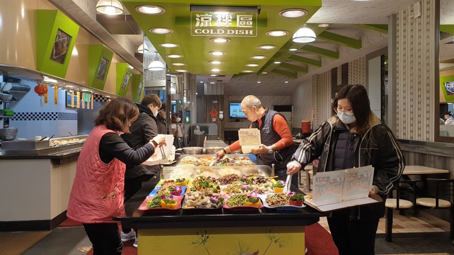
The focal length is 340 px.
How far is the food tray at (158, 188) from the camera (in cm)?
274.4
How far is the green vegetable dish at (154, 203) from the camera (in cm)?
220.1
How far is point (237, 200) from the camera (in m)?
2.270
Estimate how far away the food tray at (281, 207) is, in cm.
220.5
